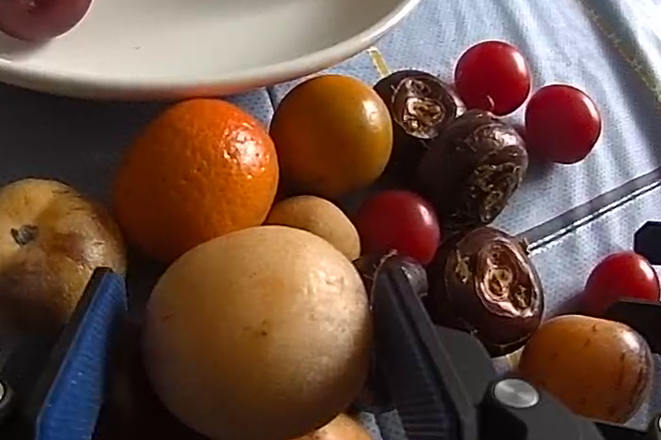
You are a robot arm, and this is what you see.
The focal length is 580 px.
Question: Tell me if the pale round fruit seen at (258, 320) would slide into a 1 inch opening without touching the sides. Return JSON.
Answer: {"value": false}

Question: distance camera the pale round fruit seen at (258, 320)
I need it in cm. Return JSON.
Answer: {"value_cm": 9.7}

